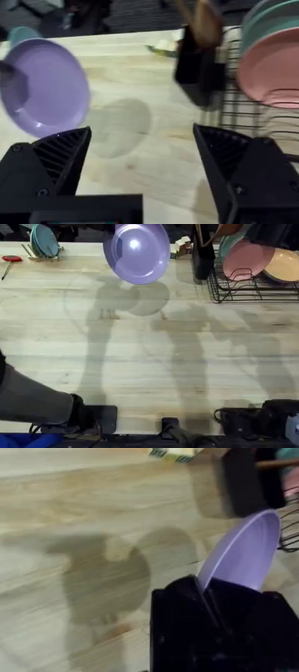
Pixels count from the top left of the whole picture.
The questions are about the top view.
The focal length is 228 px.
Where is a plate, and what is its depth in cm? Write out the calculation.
Location: (50, 93)
Endpoints: (17, 124), (64, 47)
Size in pixels = √((64 − 17)² + (124 − 47)²) = 90 px
Actual size ≈ 16.6 cm
Depth = focal length × actual size ÷ size in pixels = 228 × 16.6 ÷ 90 = 42.1 cm
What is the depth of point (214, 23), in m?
0.299
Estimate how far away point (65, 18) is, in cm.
148.5
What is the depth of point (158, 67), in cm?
61.3
